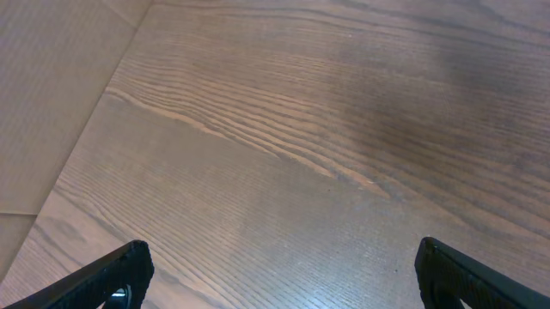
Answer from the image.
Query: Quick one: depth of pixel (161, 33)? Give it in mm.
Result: About 491 millimetres.
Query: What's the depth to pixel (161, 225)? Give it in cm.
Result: About 38.1 centimetres.
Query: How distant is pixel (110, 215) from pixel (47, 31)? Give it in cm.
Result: About 29.4 centimetres.
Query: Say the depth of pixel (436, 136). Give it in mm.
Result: About 289 millimetres.
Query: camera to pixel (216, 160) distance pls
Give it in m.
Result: About 0.377 metres.
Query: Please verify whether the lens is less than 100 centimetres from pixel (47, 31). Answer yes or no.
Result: Yes.
